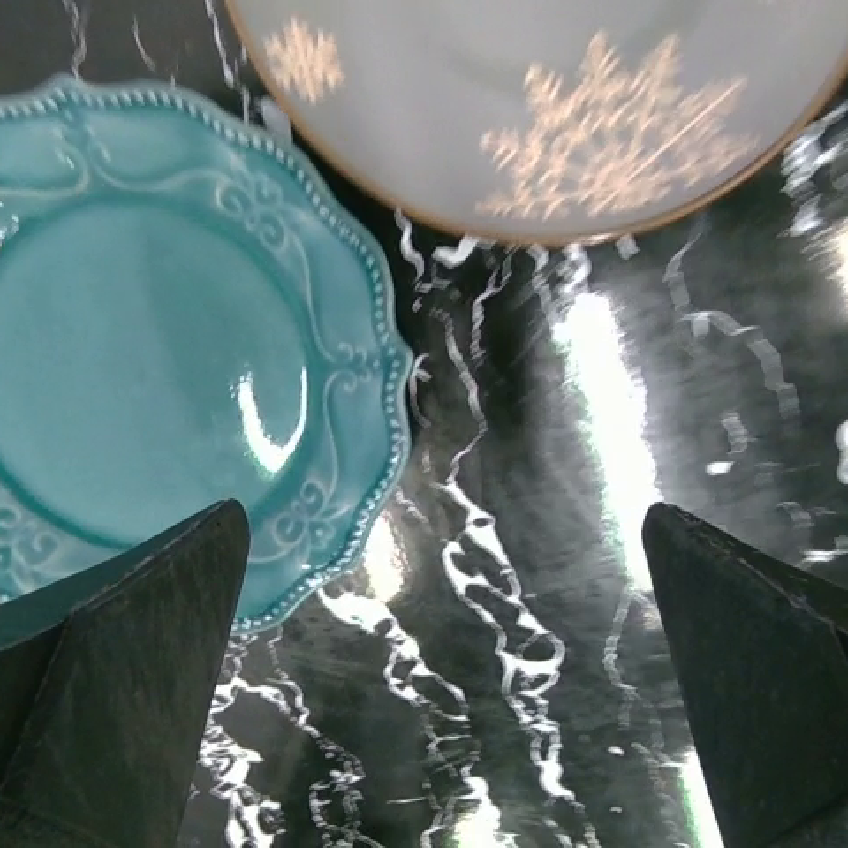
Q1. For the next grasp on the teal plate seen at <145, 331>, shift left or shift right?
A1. Confirmed: left.

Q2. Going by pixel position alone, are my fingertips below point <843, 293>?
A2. Yes.

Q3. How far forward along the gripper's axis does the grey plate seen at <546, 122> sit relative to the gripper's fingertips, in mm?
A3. 144 millimeters or so.

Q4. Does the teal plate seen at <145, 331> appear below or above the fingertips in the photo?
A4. In the photo, the teal plate seen at <145, 331> is above the fingertips.

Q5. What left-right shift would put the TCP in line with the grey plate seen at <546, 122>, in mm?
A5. Looks like 30 millimeters to the right.

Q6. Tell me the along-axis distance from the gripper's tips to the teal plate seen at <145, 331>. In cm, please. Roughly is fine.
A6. About 11 centimeters.

